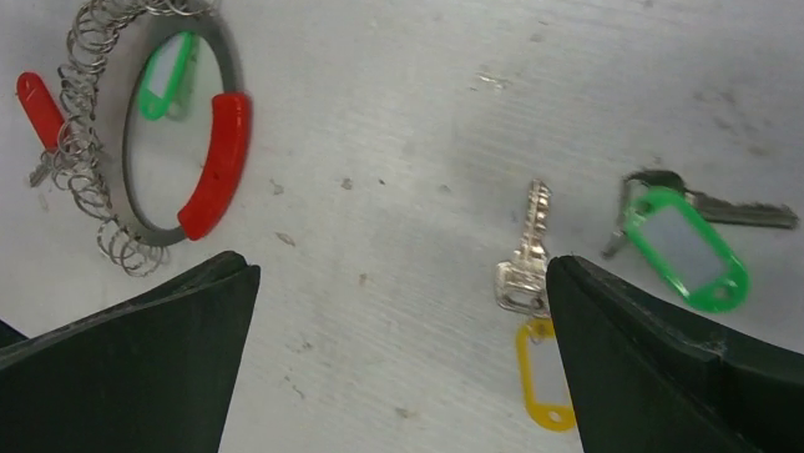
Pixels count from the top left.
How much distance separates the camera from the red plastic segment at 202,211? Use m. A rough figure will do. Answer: 0.26 m.
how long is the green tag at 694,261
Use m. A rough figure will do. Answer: 0.05 m.
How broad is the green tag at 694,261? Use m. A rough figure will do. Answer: 0.02 m.
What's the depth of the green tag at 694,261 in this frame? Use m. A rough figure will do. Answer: 0.18 m.
